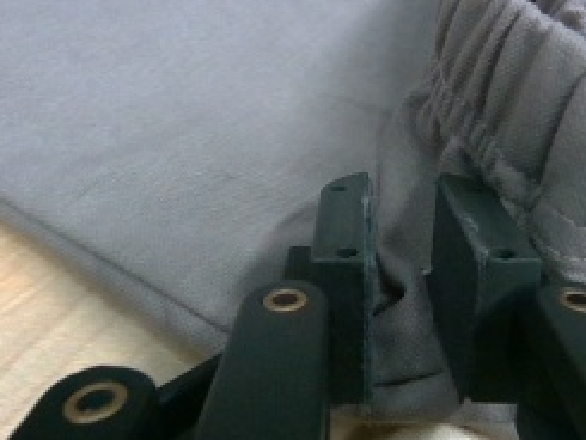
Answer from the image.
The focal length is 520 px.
line length the grey fabric near column 398, row 312 to the spot at column 338, row 13 (metres): 0.098
the spot at column 326, row 211 depth (from camera) (metres): 0.088
which farther the grey fabric near column 398, row 312 vs the spot at column 338, row 13: spot at column 338, row 13
closer to camera (the spot at column 82, row 309 vs the spot at column 560, row 297): spot at column 560, row 297
range to the spot at column 558, row 132 (metres): 0.081
estimated depth of the spot at column 10, row 8 (metres): 0.149
range to the spot at column 137, row 10 (metres): 0.146
d(the spot at column 558, row 132, the spot at column 10, row 8) (metres): 0.145
